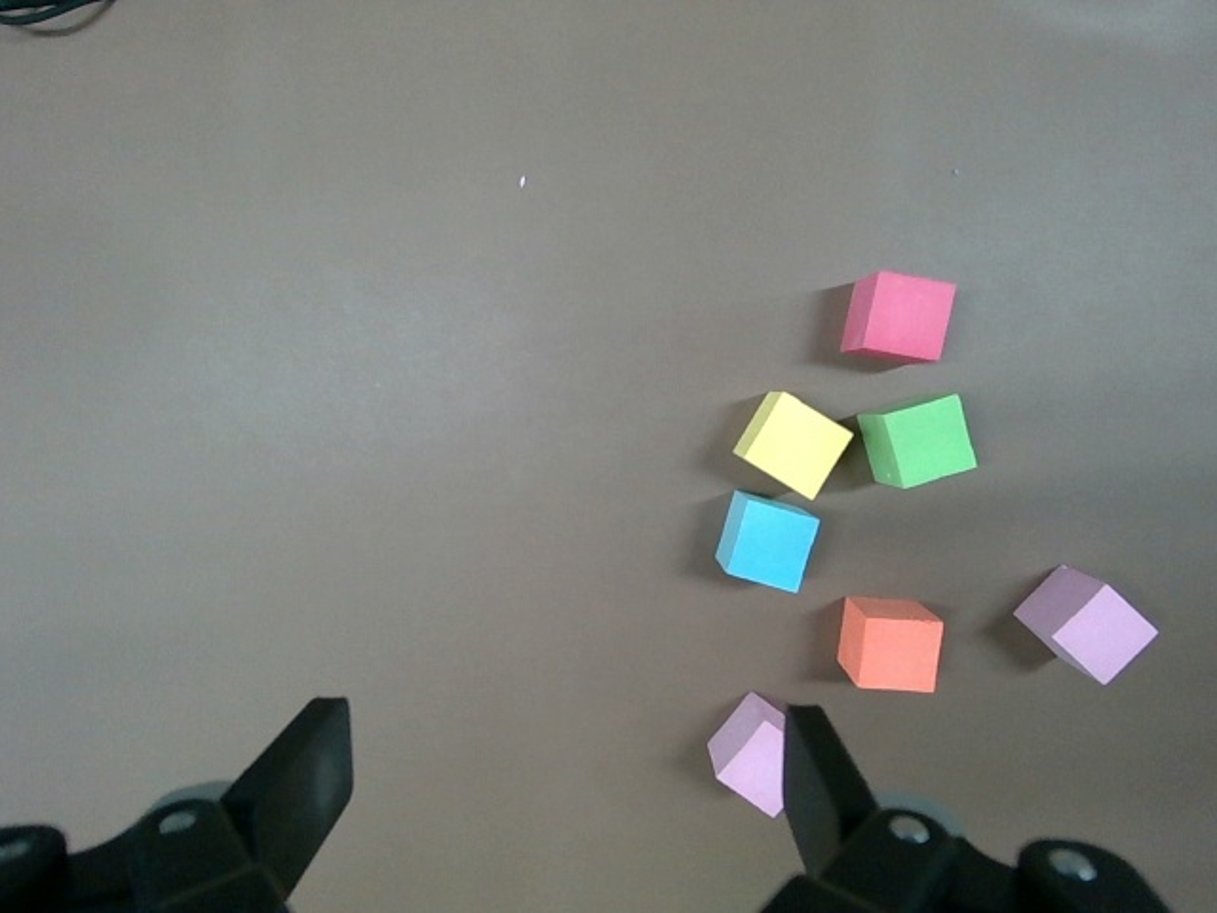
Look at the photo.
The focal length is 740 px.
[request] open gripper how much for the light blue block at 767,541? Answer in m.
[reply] ~0.071 meters
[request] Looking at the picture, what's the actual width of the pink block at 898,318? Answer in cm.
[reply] ~7.5 centimeters
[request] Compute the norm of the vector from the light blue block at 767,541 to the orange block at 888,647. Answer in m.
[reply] ~0.133 meters
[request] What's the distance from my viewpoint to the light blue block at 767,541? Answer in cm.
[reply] ~57.5 centimeters
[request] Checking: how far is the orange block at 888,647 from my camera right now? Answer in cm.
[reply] ~58.6 centimeters
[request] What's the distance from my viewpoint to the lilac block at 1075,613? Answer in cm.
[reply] ~58.2 centimeters
